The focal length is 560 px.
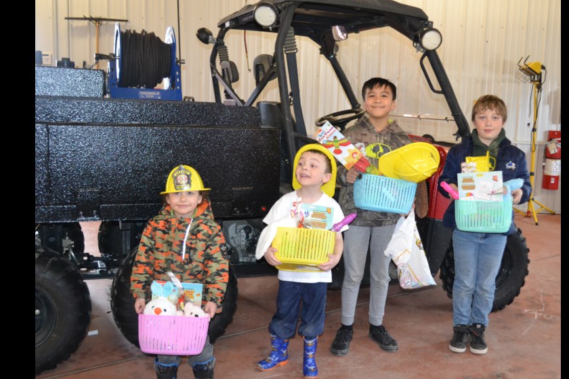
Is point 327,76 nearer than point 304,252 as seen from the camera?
No

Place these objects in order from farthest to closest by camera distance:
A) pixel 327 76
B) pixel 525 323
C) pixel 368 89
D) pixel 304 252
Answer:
pixel 327 76 → pixel 525 323 → pixel 368 89 → pixel 304 252

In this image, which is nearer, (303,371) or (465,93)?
(303,371)

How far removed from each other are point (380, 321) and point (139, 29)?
6.56 meters

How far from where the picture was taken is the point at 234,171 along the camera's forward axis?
3370 mm

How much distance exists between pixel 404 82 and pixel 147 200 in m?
5.92

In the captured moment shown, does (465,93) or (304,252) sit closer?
(304,252)

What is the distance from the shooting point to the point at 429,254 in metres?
4.11

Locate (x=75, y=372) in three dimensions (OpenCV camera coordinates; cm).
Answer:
(-123, 108, 329)

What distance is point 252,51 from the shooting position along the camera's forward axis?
893 centimetres

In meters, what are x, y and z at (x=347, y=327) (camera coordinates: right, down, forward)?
(0.41, 0.91, 3.64)

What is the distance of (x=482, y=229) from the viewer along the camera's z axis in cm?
333

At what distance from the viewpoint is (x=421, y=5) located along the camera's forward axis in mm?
8916

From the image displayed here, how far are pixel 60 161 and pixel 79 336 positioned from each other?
3.39ft

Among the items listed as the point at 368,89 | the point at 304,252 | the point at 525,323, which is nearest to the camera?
the point at 304,252

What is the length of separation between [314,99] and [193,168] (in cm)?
611

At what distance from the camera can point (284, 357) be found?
3.40 meters

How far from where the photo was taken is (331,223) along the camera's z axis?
3.11 metres

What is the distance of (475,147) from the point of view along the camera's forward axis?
355 cm

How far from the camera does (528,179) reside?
3532 millimetres

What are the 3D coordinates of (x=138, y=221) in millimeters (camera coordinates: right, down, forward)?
(-971, 214, 3727)

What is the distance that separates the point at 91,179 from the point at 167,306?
856 millimetres

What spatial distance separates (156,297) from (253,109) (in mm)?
1330
